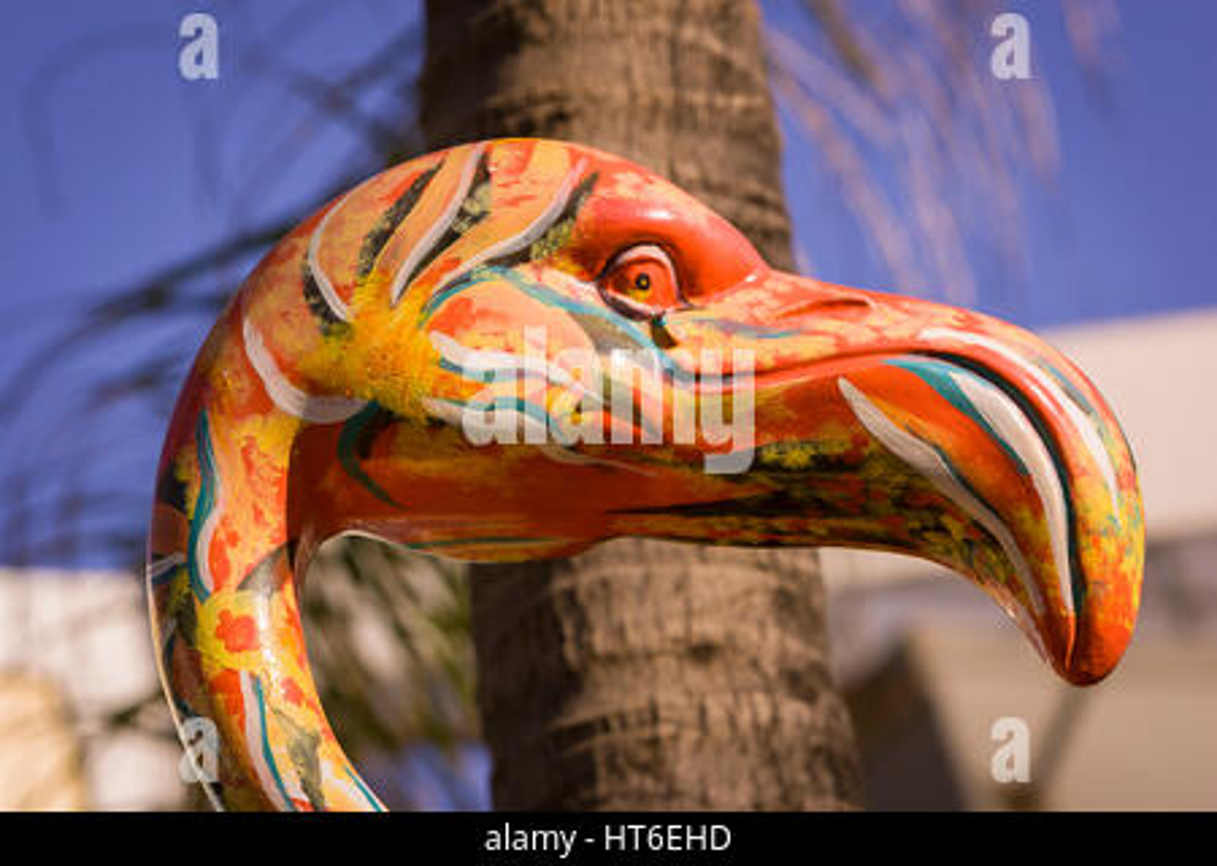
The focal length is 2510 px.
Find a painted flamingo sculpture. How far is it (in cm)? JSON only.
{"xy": [596, 426], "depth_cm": 144.5}
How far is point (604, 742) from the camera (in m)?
1.958
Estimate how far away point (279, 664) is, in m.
1.449
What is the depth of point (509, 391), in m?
1.445
